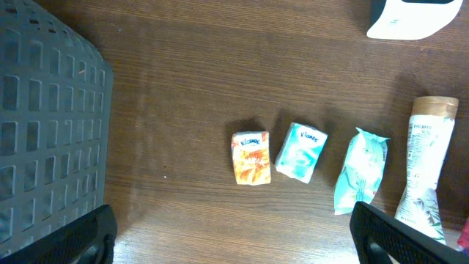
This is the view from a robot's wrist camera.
<question>Is the teal tissue pack at [305, 139] on the left or right of the gripper as seen in the photo?</question>
<answer>right</answer>
<question>how far left-right is the orange pack at [250, 142] relative to the hand
In cm, please. No need to be exact. Count right as positive.</question>
<answer>+2</answer>
